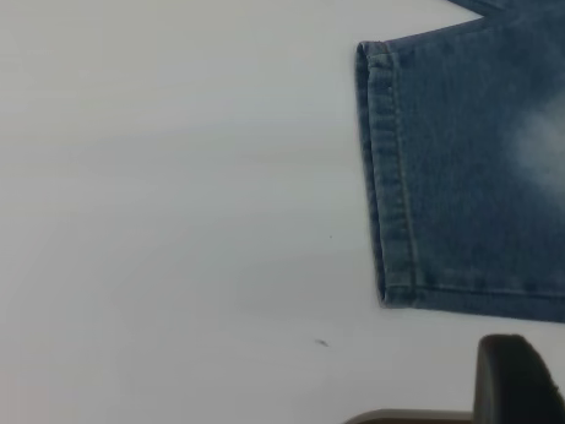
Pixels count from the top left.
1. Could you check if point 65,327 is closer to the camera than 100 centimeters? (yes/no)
yes
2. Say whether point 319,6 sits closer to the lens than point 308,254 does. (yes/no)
no
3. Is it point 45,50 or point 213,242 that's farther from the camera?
point 45,50
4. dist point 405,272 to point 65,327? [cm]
19.1
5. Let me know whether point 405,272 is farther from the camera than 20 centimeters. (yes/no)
yes
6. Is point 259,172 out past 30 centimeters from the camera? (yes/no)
yes
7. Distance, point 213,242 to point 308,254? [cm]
5.6
